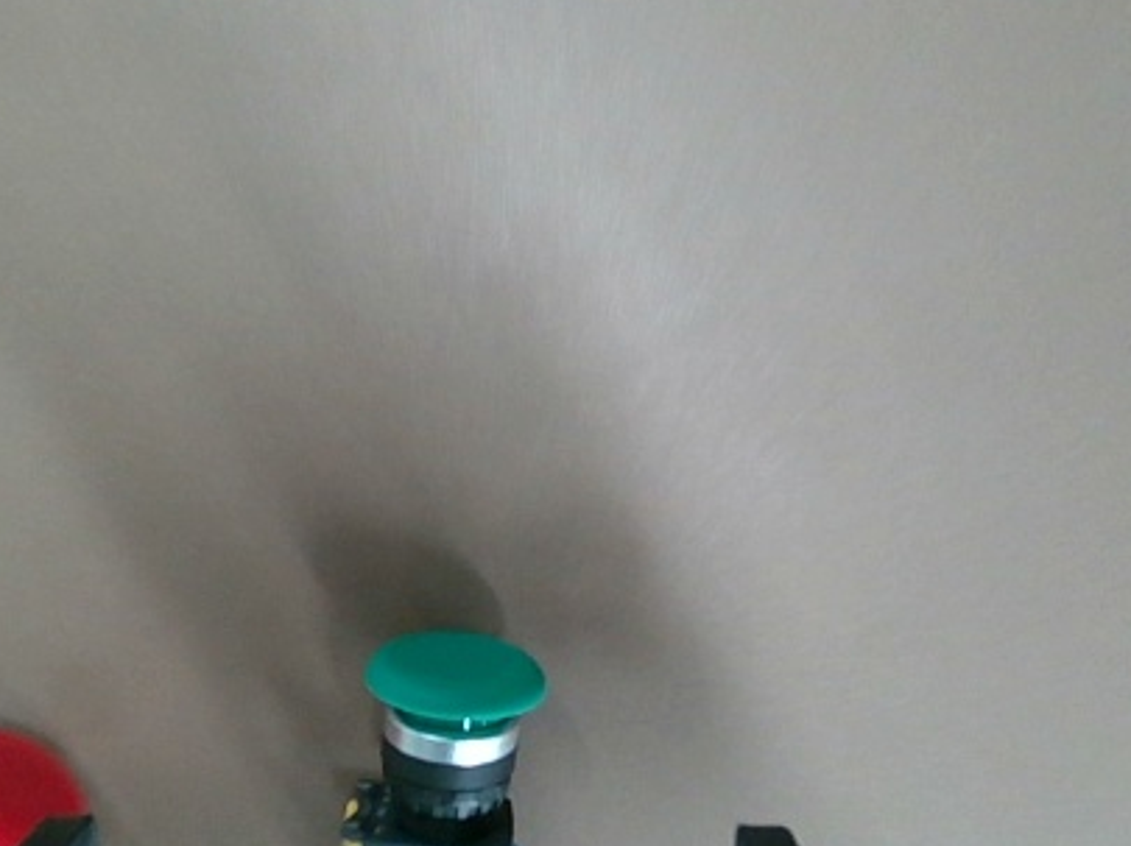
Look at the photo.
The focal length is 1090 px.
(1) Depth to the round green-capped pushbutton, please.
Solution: Maybe 22.8 cm.
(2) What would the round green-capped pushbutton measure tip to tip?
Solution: Roughly 3.8 cm.
